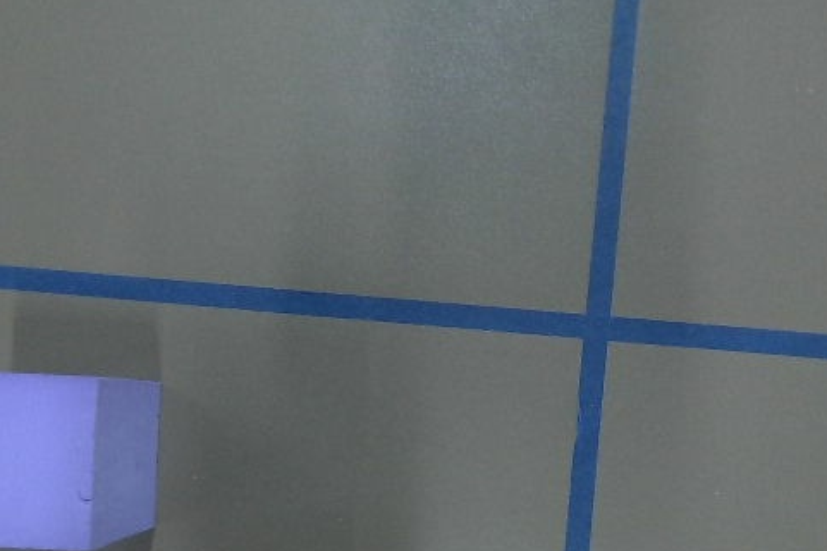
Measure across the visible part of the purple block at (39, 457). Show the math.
Physical size ~ 6.0 cm
Endpoints: (36, 549), (43, 377)
Size in the image = sqrt((43 - 36)**2 + (549 - 377)**2) = 172 px
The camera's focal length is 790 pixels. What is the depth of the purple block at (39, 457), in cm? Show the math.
Depth = focal length * physical size / size in the image = 790 * 6.0 / 172 = 27.6 cm
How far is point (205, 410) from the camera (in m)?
0.341
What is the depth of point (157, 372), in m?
0.342
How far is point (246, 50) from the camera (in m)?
0.344
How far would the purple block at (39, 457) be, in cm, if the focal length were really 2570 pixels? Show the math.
Depth = focal length * physical size / size in the image = 2570 * 6.0 / 172 = 89.7 cm
